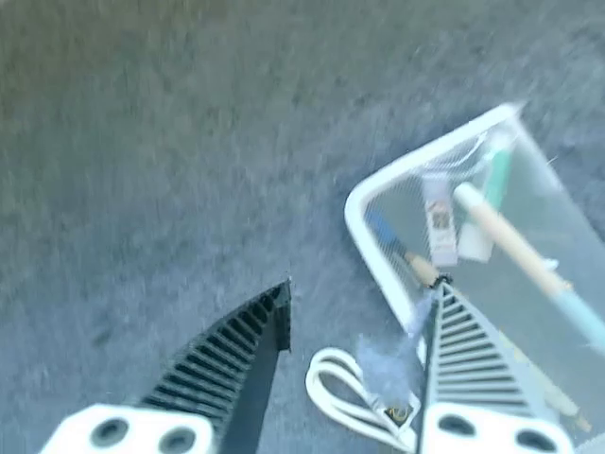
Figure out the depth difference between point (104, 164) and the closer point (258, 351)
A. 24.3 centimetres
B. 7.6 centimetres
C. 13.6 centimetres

A

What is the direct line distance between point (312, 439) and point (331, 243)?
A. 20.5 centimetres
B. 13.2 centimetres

B

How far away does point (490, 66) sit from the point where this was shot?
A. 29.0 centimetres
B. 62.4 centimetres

A

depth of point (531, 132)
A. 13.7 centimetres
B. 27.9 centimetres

B

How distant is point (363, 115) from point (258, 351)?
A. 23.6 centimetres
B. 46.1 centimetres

A

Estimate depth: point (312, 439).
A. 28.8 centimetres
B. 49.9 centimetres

A

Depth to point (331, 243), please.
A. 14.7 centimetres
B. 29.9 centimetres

B

